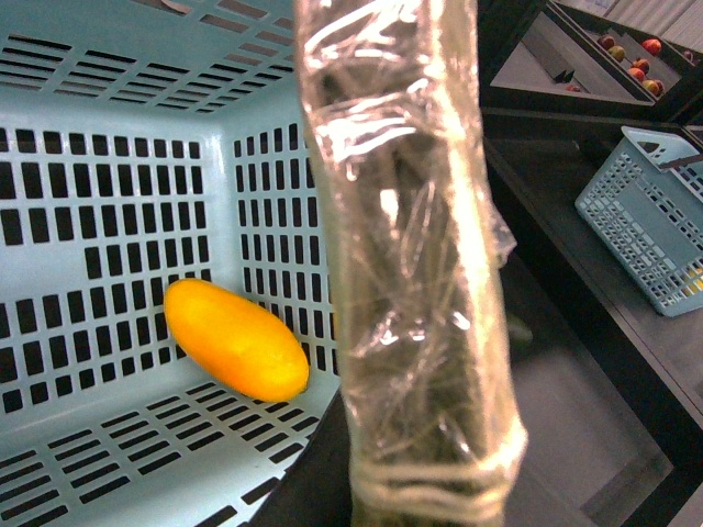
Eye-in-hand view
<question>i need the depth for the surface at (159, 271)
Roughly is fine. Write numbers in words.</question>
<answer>thirteen inches</answer>
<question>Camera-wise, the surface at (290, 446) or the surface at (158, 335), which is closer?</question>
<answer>the surface at (290, 446)</answer>
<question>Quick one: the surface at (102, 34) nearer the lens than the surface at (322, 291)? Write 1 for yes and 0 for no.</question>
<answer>1</answer>
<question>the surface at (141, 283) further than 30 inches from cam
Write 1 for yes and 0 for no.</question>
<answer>0</answer>
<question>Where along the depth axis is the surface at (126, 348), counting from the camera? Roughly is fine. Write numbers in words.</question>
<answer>twelve inches</answer>
